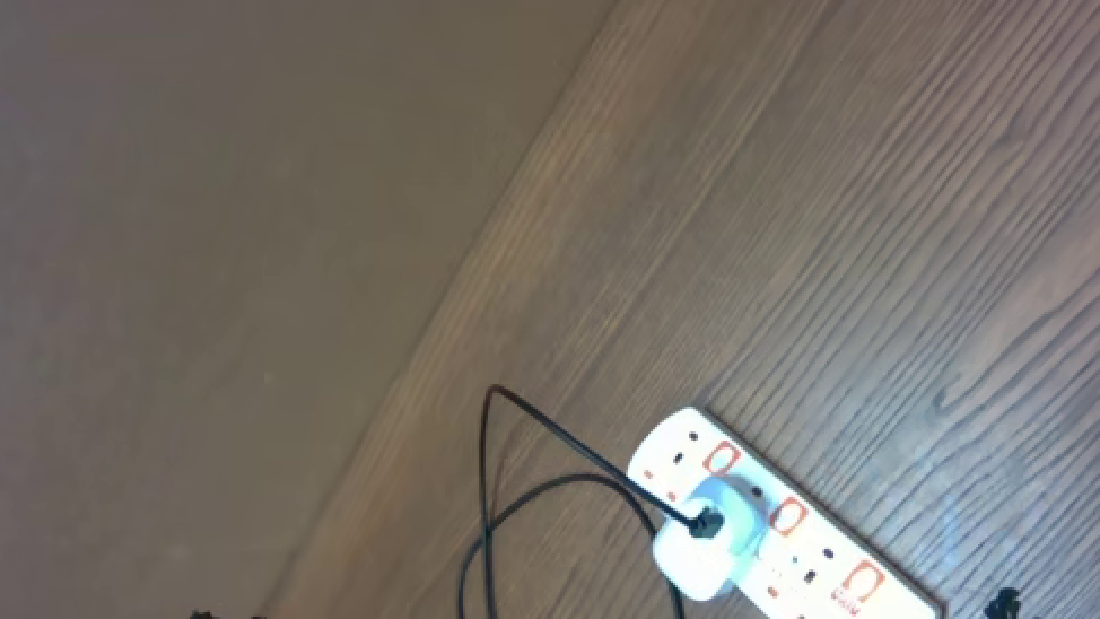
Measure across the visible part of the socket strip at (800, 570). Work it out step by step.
Actual size ≈ 6.8 cm
Endpoints: (762, 611), (842, 528)
Size in pixels = √((842 − 762)² + (611 − 528)²) = 115 px
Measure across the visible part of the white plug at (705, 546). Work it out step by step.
Actual size ≈ 6.5 cm
Endpoints: (674, 582), (746, 501)
Size in pixels = √((746 − 674)² + (582 − 501)²) = 108 px
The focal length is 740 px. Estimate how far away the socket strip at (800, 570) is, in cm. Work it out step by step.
Distance = focal length × actual size ÷ size in pixels = 740 × 6.8 ÷ 115 = 43.8 cm
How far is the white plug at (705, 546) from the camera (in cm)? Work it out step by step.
Distance = focal length × actual size ÷ size in pixels = 740 × 6.5 ÷ 108 = 44.5 cm
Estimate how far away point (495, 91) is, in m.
0.558
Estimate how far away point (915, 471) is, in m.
0.416
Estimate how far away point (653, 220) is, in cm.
53.3
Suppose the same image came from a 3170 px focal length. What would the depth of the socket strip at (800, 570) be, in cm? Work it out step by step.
Distance = focal length × actual size ÷ size in pixels = 3170 × 6.8 ÷ 115 = 187.4 cm
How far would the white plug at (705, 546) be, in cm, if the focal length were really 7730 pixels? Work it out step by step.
Distance = focal length × actual size ÷ size in pixels = 7730 × 6.5 ÷ 108 = 465.2 cm
